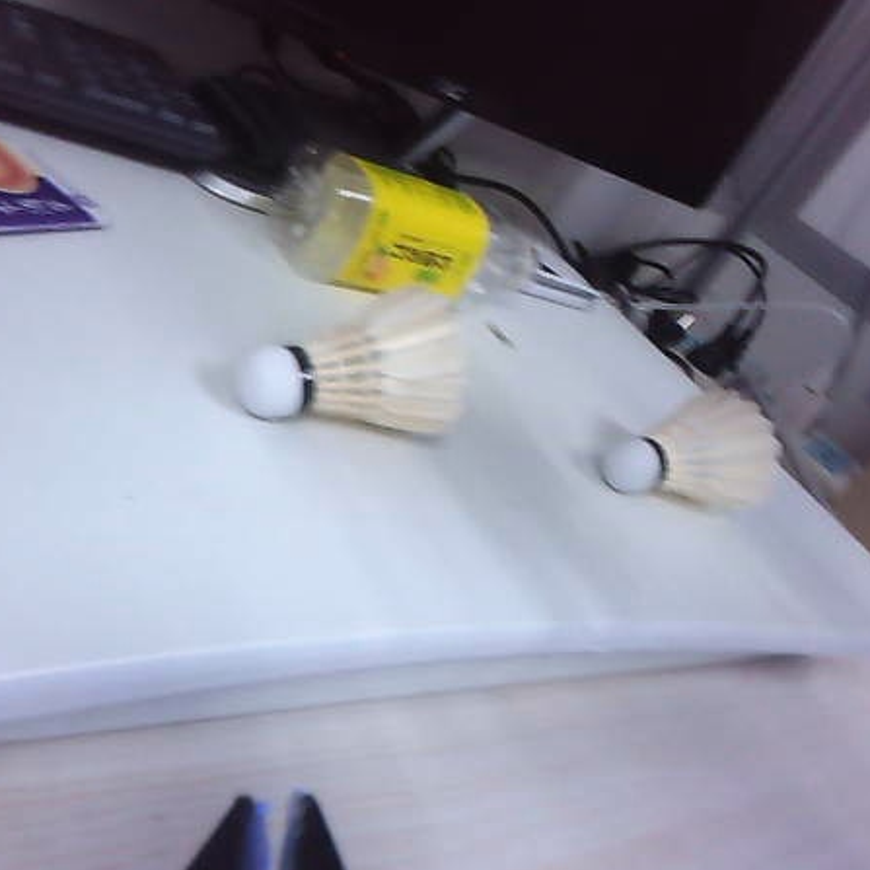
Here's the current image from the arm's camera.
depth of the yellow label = 0.465 m
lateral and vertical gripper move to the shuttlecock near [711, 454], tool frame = 0.185 m right, then 0.138 m down
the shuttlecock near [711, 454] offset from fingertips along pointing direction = 0.343 m
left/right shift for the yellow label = 0.036 m right
